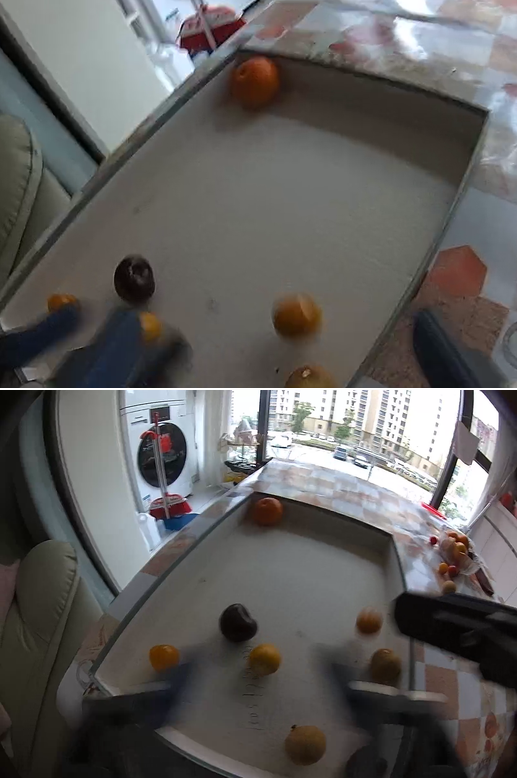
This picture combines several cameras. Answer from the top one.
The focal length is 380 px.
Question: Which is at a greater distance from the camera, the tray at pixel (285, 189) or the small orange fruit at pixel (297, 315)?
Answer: the tray

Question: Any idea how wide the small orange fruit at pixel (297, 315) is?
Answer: 0.9 inches

